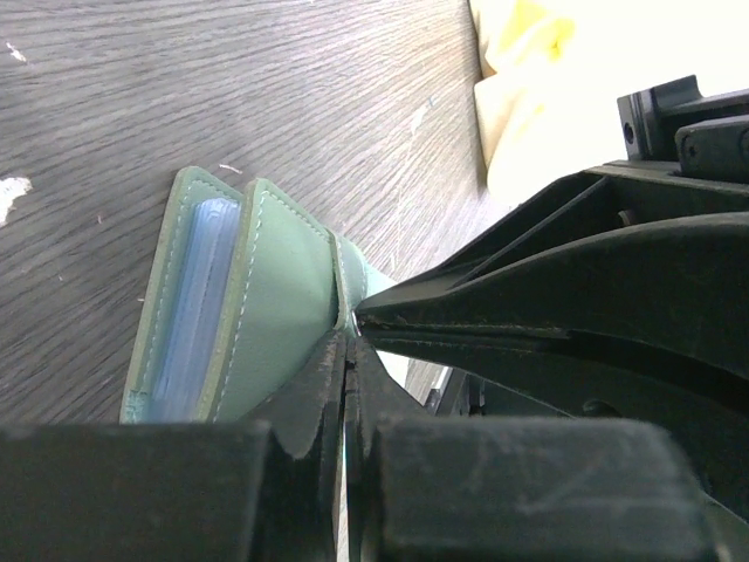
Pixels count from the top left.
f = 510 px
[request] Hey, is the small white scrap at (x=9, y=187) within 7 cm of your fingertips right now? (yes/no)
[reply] no
